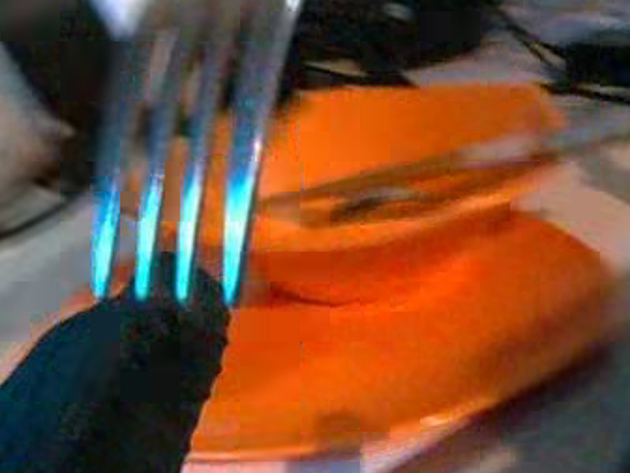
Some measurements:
the surface at (580, 74) camera distance ... 58.0 cm
camera distance the surface at (516, 192) minus the surface at (130, 366) ... 19.0 cm
depth of the surface at (555, 72) ... 61.7 cm
